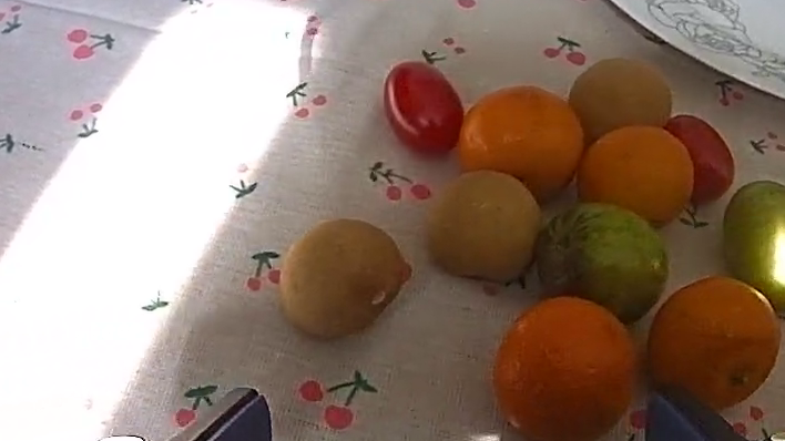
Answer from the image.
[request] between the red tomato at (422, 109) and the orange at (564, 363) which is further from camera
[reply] The red tomato.
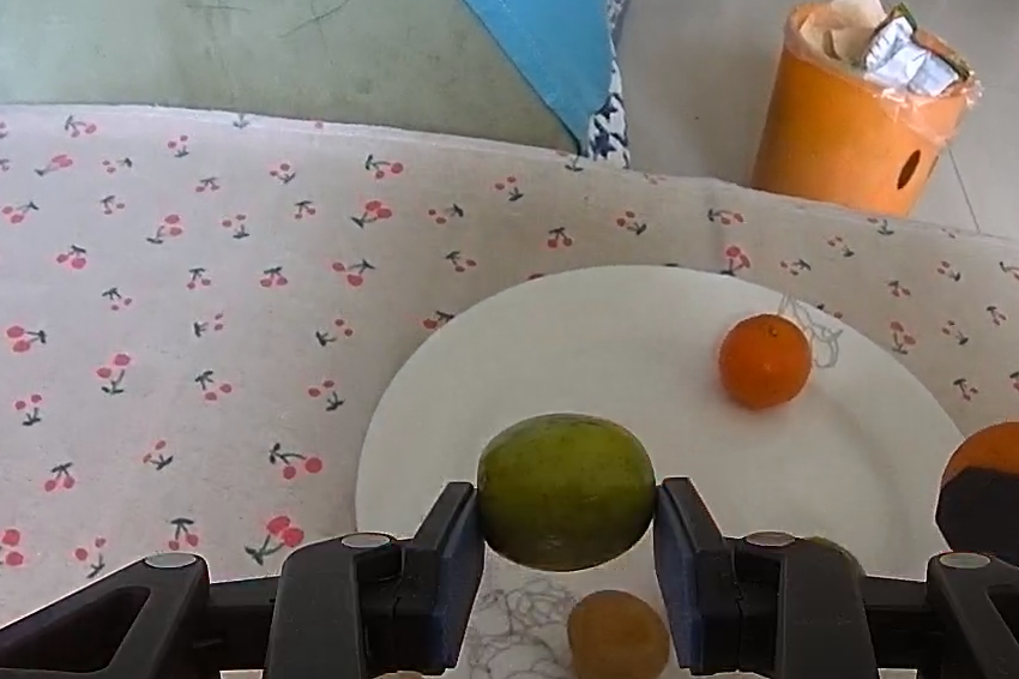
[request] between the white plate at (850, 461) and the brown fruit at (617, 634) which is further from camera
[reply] The white plate.
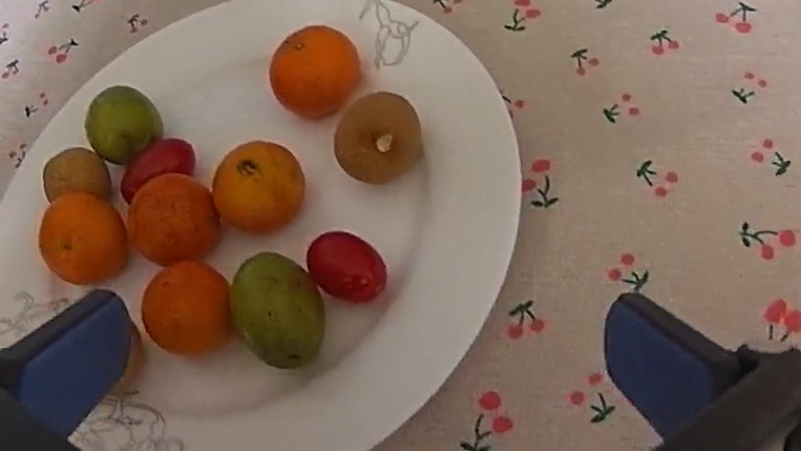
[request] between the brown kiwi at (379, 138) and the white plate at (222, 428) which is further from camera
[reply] The brown kiwi.
